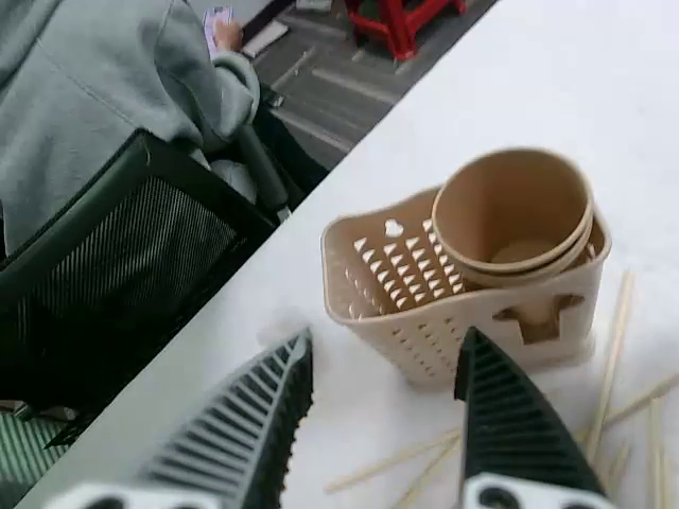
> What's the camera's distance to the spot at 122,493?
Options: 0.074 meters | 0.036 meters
0.074 meters
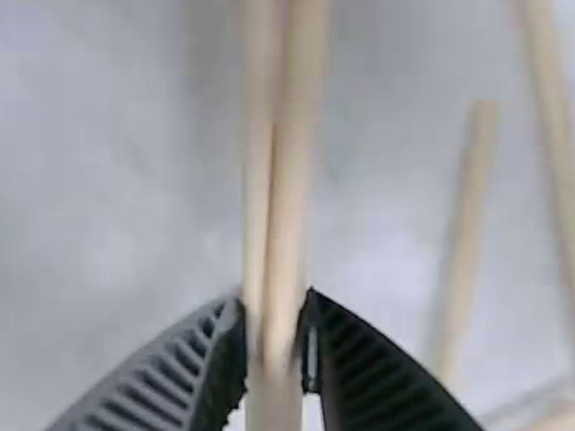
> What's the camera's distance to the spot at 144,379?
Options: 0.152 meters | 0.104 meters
0.104 meters
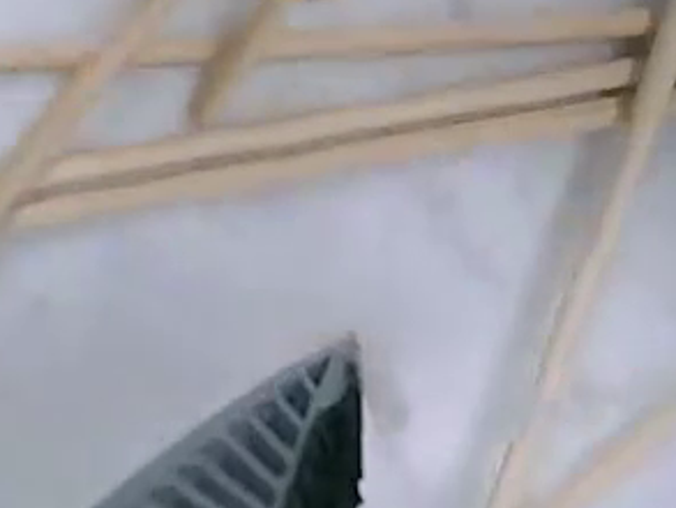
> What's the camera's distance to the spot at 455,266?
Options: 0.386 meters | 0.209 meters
0.209 meters
